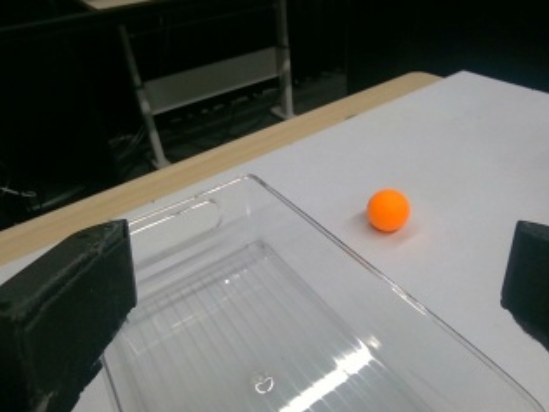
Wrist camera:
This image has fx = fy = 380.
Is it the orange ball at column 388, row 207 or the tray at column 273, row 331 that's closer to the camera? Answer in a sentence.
Looking at the orange ball at column 388, row 207 and the tray at column 273, row 331, what sits nearer the lens is the tray.
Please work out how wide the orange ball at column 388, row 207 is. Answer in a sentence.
In reality, the orange ball at column 388, row 207 is 41mm wide.
